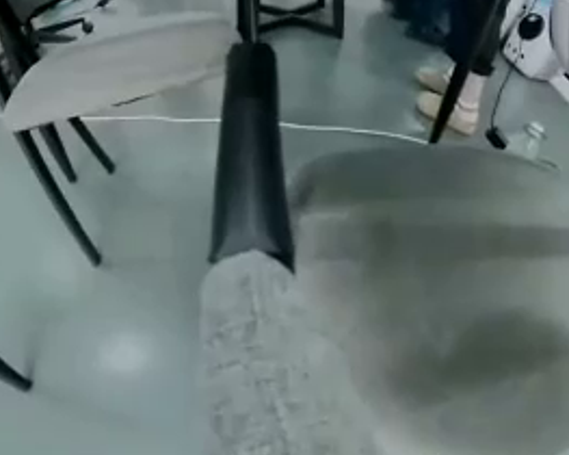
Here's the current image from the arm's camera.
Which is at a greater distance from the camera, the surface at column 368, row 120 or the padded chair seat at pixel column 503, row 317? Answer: My answer is the surface at column 368, row 120.
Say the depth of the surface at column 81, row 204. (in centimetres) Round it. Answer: 95 centimetres from the camera.
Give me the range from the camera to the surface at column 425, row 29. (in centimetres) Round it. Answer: Maybe 180 centimetres.
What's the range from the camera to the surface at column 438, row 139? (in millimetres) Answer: 1056 millimetres or so.
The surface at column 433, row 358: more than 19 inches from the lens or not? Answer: no
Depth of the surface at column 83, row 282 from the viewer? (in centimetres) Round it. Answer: Estimated at 79 centimetres.
